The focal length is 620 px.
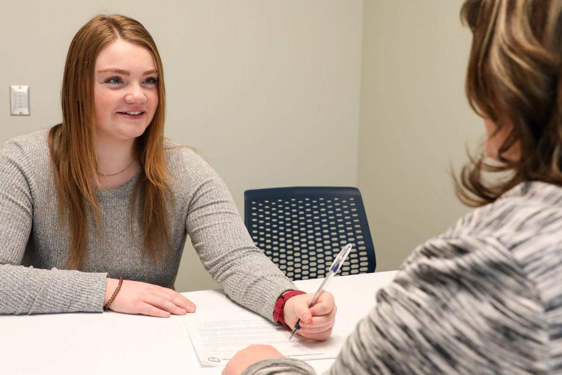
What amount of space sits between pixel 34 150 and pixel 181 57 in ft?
4.44

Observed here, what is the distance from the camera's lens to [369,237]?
2.01 meters

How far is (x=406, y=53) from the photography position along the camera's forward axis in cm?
290

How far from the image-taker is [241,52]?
9.70 ft

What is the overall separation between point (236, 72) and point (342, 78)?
60 centimetres

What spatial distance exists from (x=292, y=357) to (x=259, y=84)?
6.83 ft

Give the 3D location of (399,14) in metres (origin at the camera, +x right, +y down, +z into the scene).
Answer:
(0.57, -0.83, 2.93)

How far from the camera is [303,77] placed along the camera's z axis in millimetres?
3136

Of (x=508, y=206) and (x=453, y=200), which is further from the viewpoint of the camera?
(x=453, y=200)

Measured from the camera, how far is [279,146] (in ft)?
10.3

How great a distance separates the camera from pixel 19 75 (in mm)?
2552

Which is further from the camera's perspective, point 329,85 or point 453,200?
point 329,85

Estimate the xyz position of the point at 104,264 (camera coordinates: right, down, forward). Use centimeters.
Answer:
(-46, 20, 162)

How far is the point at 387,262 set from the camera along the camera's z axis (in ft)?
10.3

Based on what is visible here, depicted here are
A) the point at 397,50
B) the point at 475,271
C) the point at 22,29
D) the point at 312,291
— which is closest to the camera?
the point at 475,271

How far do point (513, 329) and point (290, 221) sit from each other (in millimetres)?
1462

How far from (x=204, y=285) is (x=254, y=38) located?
1243 mm

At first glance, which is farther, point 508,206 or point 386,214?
point 386,214

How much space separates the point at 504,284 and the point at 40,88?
243 centimetres

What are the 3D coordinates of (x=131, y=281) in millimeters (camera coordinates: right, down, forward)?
(-326, 205, 1346)

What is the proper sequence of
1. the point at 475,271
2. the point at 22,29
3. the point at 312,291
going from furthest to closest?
1. the point at 22,29
2. the point at 312,291
3. the point at 475,271

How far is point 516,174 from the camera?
0.68m

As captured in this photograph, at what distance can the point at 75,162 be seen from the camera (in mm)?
1582
